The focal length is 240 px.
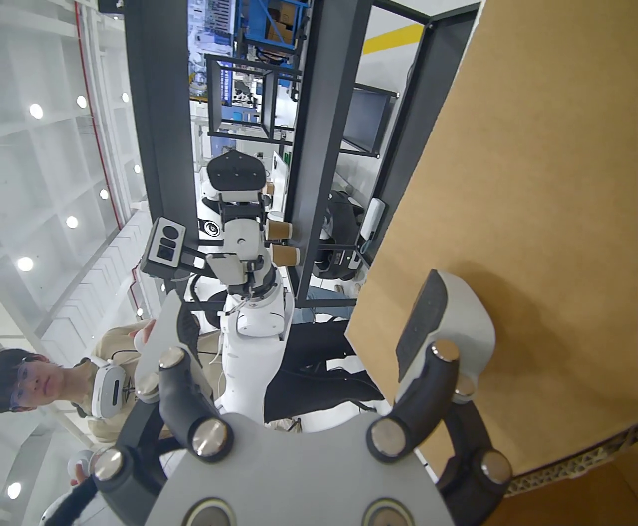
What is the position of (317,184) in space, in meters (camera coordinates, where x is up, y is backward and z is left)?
(0.178, -0.525, -0.016)

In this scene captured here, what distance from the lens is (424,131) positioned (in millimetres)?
699

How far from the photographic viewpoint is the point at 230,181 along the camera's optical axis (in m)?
0.25

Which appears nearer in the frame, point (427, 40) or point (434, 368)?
point (434, 368)

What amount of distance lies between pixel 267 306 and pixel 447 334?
1.047 ft

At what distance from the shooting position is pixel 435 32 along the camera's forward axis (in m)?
0.62

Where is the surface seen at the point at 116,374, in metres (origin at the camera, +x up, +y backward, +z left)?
(-0.328, -0.736, 0.595)

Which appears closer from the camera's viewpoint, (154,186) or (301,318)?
(154,186)

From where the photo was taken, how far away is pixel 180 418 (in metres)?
0.07

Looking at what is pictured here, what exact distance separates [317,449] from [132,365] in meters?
0.94

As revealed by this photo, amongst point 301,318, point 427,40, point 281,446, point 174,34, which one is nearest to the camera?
point 281,446

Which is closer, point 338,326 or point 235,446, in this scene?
point 235,446

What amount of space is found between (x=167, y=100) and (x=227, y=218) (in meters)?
0.38

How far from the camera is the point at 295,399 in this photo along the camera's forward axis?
32.31 inches

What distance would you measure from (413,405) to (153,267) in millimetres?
288

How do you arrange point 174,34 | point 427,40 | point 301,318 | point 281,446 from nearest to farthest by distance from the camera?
1. point 281,446
2. point 174,34
3. point 427,40
4. point 301,318

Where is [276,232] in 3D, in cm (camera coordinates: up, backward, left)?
(10.7, -79.4, 11.1)

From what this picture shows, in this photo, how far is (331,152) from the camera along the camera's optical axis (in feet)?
1.53

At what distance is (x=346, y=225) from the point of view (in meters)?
1.40

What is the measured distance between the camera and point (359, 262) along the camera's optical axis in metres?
1.59

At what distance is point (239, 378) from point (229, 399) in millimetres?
74

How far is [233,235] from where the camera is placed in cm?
26.6

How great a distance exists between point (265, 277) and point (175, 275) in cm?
10.5
